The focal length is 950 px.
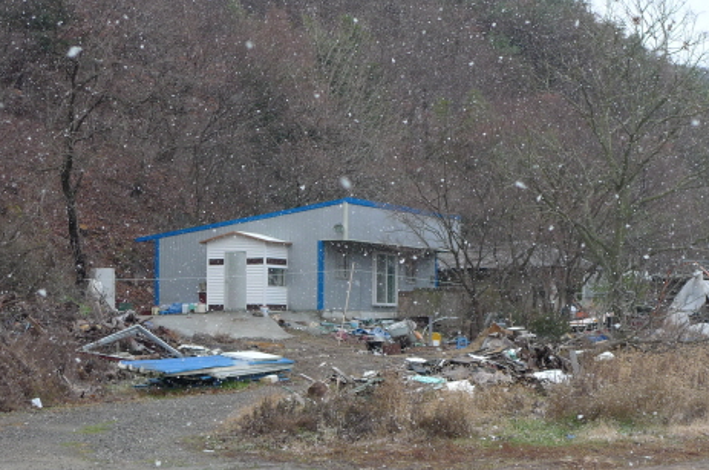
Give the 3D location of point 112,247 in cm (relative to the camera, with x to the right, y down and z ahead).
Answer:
(-859, 44, 3467)

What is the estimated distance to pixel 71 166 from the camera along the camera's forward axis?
27.1 metres

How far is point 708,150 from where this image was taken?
2296cm

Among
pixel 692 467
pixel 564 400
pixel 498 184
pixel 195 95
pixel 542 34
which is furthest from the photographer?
pixel 542 34

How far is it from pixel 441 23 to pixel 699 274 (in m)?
28.9

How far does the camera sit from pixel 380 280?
33809 millimetres

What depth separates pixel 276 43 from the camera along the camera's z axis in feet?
136

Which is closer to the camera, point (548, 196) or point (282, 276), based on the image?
point (548, 196)

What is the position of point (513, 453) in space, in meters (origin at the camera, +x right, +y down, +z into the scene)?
(1.75, 2.41, 10.37)

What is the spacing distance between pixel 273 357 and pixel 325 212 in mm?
12366

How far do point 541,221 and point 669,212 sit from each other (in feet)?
16.0

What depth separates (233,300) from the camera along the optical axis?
30.9 metres

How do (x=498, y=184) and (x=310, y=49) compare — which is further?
(x=310, y=49)

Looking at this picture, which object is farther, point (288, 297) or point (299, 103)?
point (299, 103)

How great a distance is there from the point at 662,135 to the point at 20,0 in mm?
24339

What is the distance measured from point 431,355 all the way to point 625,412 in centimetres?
1103

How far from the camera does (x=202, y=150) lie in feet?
129

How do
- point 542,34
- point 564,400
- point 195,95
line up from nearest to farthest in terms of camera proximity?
point 564,400
point 195,95
point 542,34

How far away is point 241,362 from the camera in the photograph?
1868 centimetres

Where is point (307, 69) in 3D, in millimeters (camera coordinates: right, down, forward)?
(-1988, -6989, 40689)

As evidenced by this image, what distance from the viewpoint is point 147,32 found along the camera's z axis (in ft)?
123

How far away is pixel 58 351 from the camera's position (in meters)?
17.3

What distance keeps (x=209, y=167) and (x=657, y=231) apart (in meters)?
20.1
